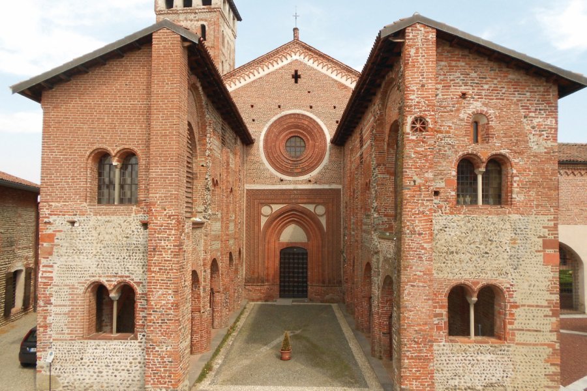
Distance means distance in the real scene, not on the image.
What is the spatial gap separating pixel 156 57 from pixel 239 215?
1074 cm

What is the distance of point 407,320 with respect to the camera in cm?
779

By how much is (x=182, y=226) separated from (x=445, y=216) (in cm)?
593

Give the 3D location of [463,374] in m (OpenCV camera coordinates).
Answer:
(3.65, 3.84, 7.94)

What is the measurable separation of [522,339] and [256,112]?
15.5 metres

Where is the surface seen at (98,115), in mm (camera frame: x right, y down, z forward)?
(-4596, -1895, 8703)

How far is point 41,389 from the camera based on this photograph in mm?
8320

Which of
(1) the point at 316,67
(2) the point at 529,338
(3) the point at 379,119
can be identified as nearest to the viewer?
(2) the point at 529,338

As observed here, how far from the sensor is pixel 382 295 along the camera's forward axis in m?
10.3

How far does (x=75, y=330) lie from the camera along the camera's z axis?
840 cm

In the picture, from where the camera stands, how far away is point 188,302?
29.6 feet

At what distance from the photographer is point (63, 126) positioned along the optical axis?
873 cm

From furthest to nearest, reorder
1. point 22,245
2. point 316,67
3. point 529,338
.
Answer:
point 316,67 → point 22,245 → point 529,338

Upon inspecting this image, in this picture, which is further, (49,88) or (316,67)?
(316,67)

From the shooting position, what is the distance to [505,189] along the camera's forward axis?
8461 millimetres

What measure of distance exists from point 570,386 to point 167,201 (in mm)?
10700

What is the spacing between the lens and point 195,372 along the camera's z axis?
9.76m

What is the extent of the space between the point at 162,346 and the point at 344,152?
13547 millimetres

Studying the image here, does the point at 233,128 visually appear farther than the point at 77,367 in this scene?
Yes

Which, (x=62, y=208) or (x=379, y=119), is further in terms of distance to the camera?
(x=379, y=119)

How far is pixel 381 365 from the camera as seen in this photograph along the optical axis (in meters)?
10.5

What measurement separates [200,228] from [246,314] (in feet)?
23.9

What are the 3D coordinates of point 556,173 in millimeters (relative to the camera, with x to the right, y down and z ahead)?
(5828, -485, 8211)
